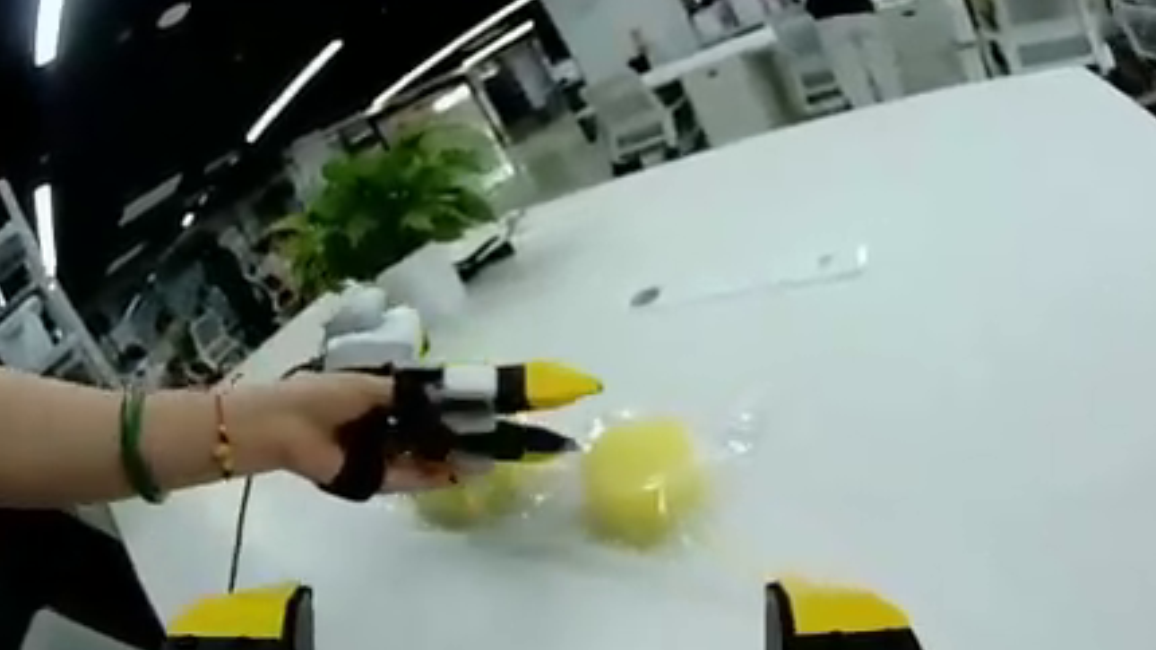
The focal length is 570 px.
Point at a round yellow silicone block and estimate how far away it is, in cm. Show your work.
Location: (643, 471)
Endpoints: (584, 483), (708, 483)
Apparent size = 708 - 584 = 124 px
Physical size ≈ 8.0 cm
Distance = focal length × physical size / apparent size = 570 × 8.0 / 124 = 36.8 cm
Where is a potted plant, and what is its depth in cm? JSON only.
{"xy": [385, 210], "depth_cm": 86.1}
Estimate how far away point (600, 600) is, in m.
0.316
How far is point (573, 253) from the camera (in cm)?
92.1
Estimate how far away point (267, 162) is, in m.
5.259
